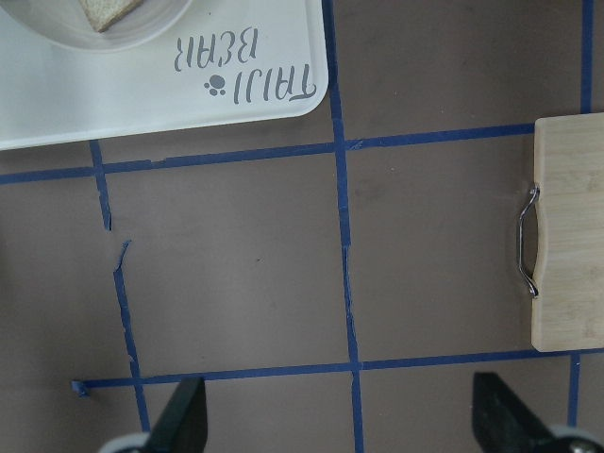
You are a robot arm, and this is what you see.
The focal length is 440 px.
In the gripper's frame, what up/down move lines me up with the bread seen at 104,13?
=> Up 230 mm
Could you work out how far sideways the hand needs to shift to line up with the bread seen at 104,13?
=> Left 202 mm
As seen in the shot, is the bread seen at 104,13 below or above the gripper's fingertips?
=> Above
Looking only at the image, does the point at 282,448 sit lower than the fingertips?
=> Yes
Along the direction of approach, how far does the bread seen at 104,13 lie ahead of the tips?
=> Around 280 mm
